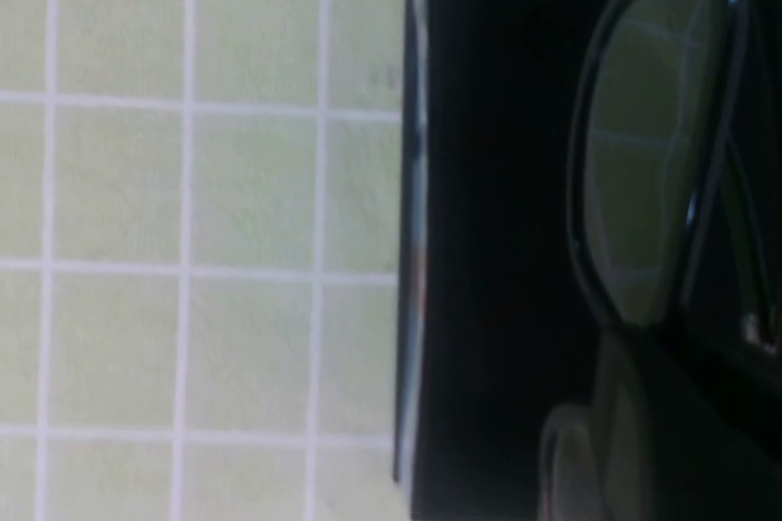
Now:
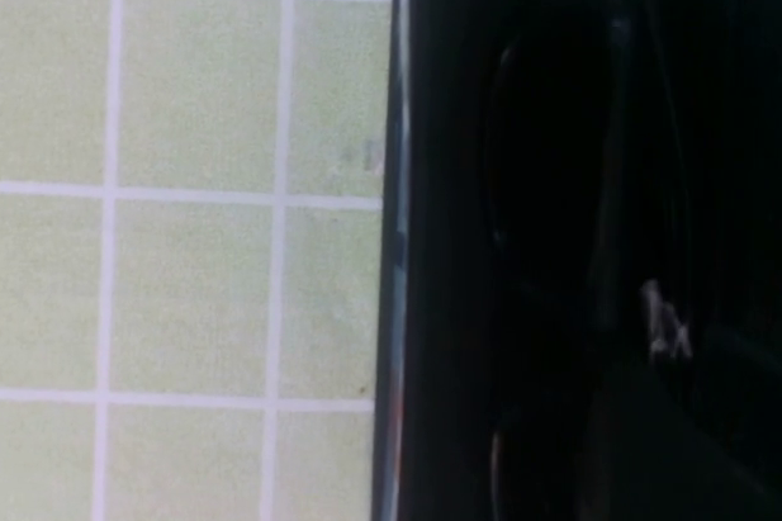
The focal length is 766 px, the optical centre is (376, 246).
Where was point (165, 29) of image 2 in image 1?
out of view
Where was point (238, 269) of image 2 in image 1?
[289, 169]
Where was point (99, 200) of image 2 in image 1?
[180, 113]
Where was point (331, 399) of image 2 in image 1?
[364, 271]
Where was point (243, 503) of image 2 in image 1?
[297, 353]
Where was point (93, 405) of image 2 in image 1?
[177, 277]
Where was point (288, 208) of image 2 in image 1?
[328, 120]
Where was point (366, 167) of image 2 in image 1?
[389, 88]
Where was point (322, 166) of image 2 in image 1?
[355, 85]
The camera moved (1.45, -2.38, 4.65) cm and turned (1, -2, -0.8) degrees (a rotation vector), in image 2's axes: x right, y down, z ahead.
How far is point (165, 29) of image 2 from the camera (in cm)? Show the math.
Match in image 1: out of view, so can't triangulate
Depth by eye ≈ 16.9 cm
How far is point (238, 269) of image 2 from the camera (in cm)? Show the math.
Match in image 1: (289, 169)
Lens distortion: small
Corrected for the turn = (289, 169) rotated by (-1, 2, 0.8) degrees = (317, 182)
Parallax in y = 182 - 269 = -87 px
Pixels from centre = 182 - 246 = -64 px
Depth = (focal length · move down - pixels from centre · move ahead) / parallax = (766 · (-2.38) - (-64) · 4.65) / (-87) = (-1823.08 - (-297.6)) / (-87) = -1525.48 / (-87) = 17.5 cm
